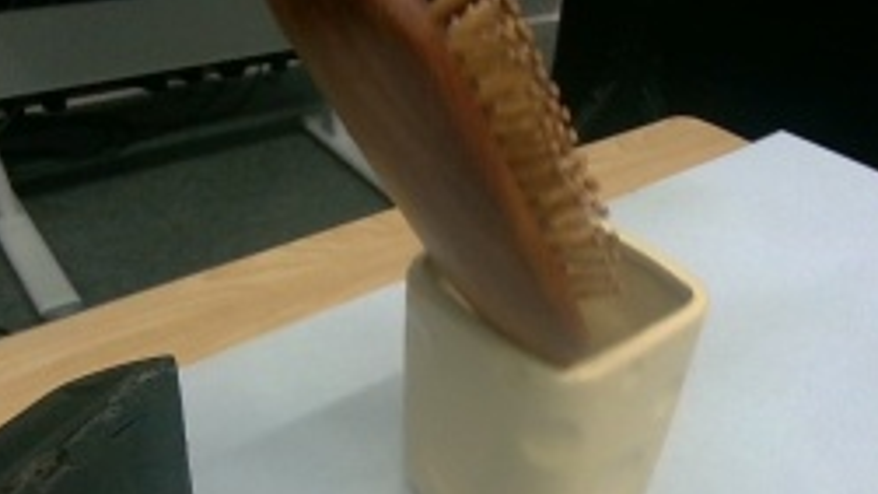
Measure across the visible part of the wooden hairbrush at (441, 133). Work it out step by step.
Physical size ≈ 4.6 cm
Opposite edges: (378, 172), (543, 73)
Apparent size = √((543 − 378)² + (172 − 73)²) = 192 px
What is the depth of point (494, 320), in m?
0.22
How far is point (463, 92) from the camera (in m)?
0.15
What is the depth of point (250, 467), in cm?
32.1
